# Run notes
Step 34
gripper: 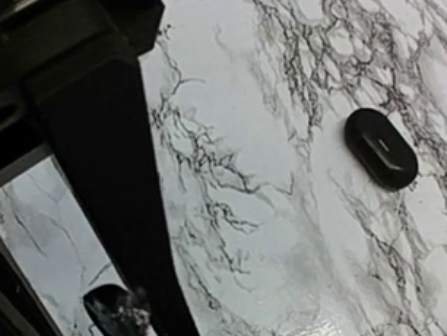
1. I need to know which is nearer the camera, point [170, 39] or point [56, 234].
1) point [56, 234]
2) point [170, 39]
1)
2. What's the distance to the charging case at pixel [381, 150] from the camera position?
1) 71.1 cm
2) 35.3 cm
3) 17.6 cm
2)
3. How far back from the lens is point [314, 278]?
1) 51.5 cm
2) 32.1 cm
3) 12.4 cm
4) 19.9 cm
2)
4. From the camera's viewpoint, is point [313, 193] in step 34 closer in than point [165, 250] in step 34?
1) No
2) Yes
1)
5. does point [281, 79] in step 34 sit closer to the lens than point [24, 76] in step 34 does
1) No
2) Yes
1)
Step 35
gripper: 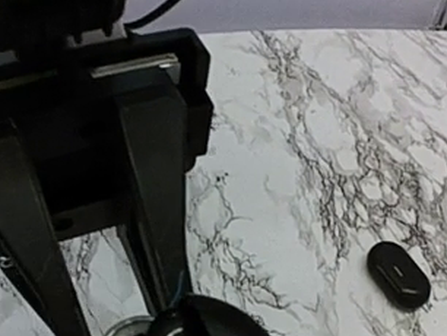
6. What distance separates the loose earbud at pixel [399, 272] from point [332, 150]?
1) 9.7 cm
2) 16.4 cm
2)
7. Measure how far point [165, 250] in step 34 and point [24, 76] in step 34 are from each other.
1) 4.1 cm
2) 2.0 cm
1)
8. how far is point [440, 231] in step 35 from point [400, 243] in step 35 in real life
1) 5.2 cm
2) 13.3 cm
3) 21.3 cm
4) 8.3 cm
1)
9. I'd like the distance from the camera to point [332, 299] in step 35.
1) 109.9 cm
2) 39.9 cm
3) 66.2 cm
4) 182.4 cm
2)
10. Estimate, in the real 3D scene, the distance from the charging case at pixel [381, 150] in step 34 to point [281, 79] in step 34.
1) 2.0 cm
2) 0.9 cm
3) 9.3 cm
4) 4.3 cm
3)
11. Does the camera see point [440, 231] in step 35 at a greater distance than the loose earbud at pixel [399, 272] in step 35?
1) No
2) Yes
2)
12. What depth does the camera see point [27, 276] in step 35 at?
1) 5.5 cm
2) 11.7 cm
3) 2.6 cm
2)
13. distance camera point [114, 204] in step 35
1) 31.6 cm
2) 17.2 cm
2)
